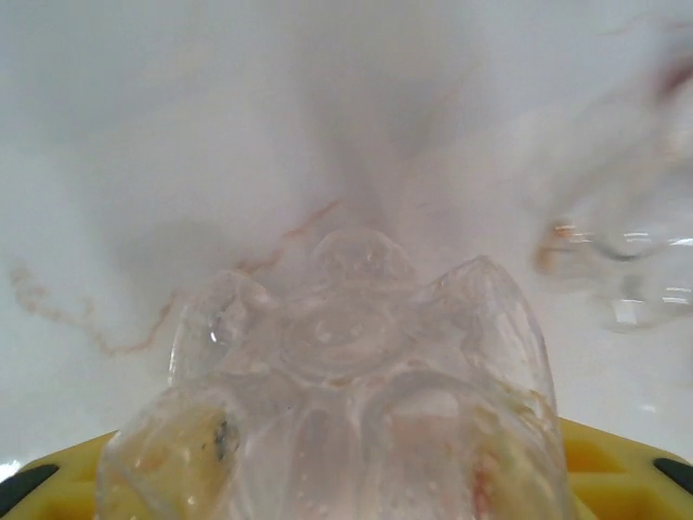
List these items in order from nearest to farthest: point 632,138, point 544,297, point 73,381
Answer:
point 73,381
point 544,297
point 632,138

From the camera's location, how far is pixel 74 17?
4.65 inches

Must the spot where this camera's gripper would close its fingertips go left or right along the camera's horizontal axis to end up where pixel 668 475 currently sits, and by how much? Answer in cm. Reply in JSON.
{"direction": "right", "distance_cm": 4.1}

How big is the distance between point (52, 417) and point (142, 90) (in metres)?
0.096

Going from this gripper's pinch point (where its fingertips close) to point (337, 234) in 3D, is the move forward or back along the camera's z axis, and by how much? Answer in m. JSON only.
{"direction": "forward", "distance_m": 0.054}

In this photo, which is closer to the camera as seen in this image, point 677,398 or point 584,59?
point 584,59

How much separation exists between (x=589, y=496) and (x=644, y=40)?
234 mm

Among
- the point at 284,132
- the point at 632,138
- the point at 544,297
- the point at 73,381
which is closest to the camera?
the point at 73,381

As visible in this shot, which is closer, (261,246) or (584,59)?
(261,246)

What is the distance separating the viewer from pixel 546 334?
0.599ft

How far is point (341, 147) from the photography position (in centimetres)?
14.8

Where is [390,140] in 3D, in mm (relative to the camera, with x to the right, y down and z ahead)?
(16, -43, 155)

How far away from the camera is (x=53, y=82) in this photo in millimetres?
116

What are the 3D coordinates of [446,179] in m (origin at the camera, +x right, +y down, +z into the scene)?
(0.038, -0.031, 0.164)

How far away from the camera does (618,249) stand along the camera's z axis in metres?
0.200

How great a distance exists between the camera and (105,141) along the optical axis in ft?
0.397

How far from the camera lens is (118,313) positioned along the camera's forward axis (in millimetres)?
122

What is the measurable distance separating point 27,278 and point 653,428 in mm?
268

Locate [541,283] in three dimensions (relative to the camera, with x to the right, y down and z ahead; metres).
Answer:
(0.084, 0.010, 0.182)

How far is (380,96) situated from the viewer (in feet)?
0.503

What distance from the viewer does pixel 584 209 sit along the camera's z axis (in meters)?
0.191

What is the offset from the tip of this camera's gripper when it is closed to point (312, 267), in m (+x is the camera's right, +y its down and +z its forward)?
(-0.013, -0.032, 0.051)

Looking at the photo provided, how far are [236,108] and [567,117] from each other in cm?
14.4

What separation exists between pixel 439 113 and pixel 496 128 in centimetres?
2.8

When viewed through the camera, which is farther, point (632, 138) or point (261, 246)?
point (632, 138)

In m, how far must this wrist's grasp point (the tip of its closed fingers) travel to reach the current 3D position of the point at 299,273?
0.060

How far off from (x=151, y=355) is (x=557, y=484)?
0.362ft
